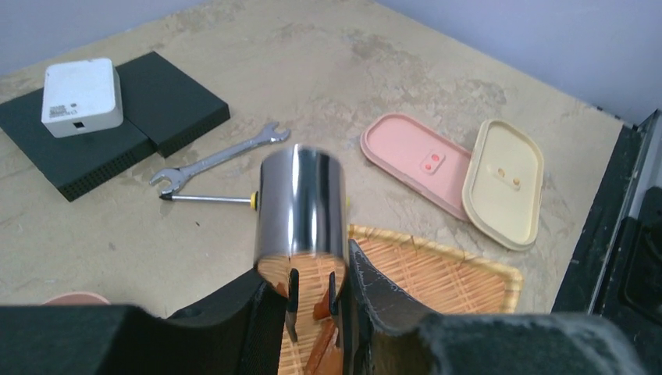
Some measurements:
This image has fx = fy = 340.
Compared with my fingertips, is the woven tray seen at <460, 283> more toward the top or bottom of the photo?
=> The woven tray seen at <460, 283> is closer to the bottom edge than the fingertips.
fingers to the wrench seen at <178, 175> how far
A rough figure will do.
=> The fingertips are 11 inches from the wrench seen at <178, 175>.
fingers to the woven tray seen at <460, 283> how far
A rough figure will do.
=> The fingertips are 8 inches from the woven tray seen at <460, 283>.
